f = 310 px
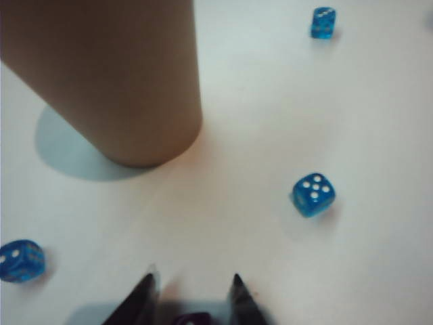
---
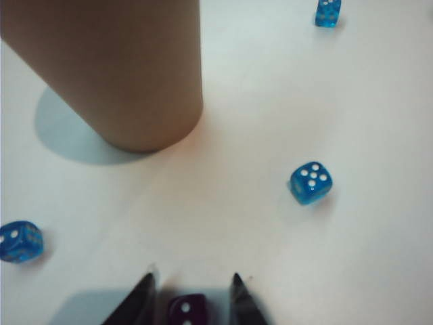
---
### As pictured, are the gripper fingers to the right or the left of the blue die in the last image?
Right.

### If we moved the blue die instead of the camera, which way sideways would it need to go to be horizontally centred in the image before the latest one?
Right.

